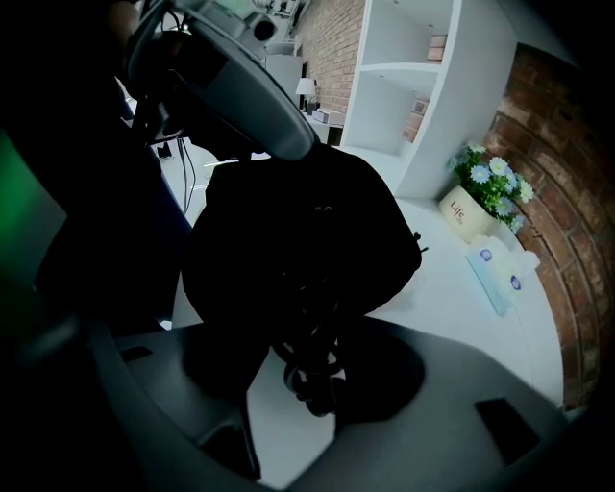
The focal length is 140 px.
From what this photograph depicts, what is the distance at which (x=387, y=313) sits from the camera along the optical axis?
0.137 m

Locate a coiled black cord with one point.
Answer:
(312,380)

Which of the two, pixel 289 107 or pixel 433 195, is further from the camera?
pixel 433 195

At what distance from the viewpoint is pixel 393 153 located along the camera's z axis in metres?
0.446

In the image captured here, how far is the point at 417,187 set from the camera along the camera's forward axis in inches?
10.15

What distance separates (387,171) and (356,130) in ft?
0.577

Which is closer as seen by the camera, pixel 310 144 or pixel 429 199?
pixel 310 144

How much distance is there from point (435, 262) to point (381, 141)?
448 mm

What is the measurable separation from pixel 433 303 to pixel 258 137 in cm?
24.2

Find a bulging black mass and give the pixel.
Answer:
[299, 231]

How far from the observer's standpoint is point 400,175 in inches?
9.37

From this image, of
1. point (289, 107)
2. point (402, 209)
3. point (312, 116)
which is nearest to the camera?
point (289, 107)

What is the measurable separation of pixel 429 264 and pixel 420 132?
0.708 ft

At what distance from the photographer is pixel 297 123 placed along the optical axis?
0.056 m

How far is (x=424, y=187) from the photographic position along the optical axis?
260mm

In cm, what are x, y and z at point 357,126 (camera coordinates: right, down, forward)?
(16.0, -35.9, 36.8)

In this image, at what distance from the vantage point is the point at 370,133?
1.268 ft

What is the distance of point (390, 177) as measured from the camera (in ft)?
1.060

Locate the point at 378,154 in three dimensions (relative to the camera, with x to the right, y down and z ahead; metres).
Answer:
(0.239, -0.291, 0.412)
